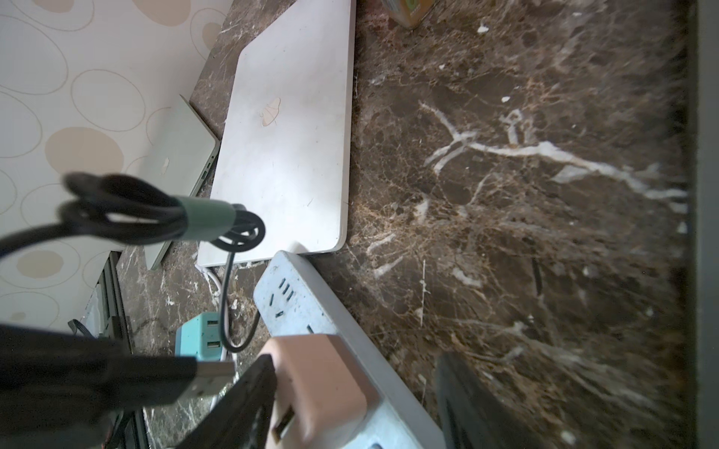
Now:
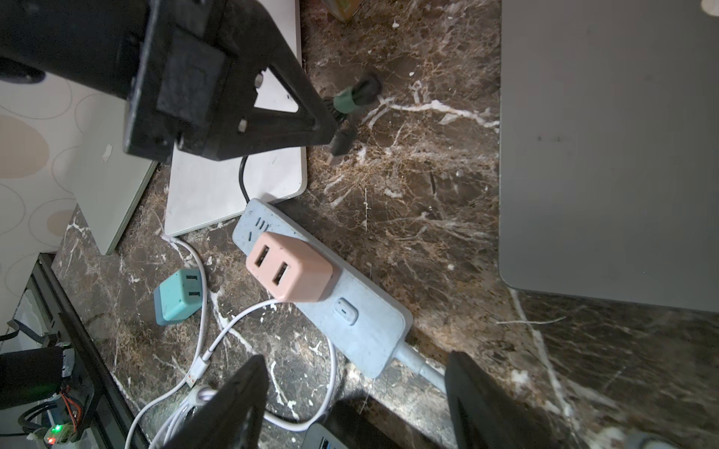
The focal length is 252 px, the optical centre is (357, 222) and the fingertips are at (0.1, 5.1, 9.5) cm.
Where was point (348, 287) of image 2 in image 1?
[388, 431]
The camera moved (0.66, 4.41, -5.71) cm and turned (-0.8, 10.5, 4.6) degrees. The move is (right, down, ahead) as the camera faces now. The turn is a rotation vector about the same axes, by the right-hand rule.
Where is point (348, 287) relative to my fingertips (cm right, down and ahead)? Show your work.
In image 1: (388, 431)
Lens distortion: small
Without the rotation = (388, 431) rotated by (0.8, -10.5, -4.6) degrees = (358, 422)
Shift in y = 422 - 287 = 135 px
Pixels from centre = 422 - 222 = 200 px
Depth = (focal length * move down - pixels from centre * move ahead) / shift = (252 * 4.41 - 200 * (-5.71)) / 135 = (1111.32 - (-1142)) / 135 = 2253.32 / 135 = 16.7 cm
Right of the camera ≈ -0.6 cm
Down from the camera ≈ 4.0 cm
Offset = (right, down, depth) - fingertips = (-0.6, 4.0, 16.7) - (0.1, 5.1, 9.5) = (-0.7, -1.1, 7.2) cm
Would the fingertips close on that exact spot? no
